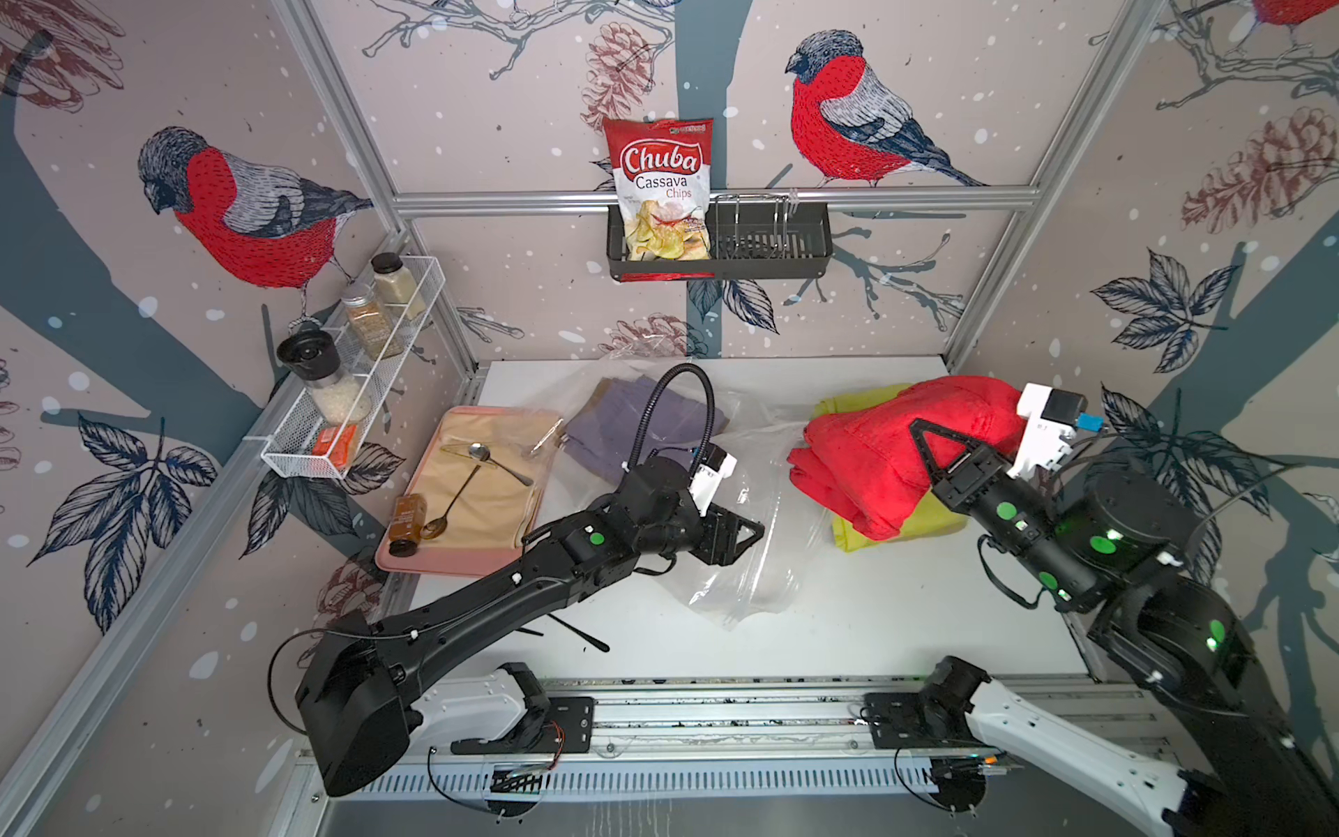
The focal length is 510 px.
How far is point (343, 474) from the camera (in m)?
0.67
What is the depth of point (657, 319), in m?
1.21
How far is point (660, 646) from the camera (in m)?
0.82
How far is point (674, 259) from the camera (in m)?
0.89
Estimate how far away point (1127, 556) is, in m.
0.36
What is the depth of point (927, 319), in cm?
121.9
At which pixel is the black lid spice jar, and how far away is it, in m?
(313, 356), 0.646 m
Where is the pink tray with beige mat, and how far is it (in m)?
(478, 476), 1.027 m
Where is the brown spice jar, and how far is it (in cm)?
(370, 323), 75.4 cm
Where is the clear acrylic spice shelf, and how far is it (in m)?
(314, 433), 0.710 m
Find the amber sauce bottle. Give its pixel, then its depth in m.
(409, 519), 0.919 m
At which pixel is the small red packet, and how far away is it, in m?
(336, 443), 0.646 m
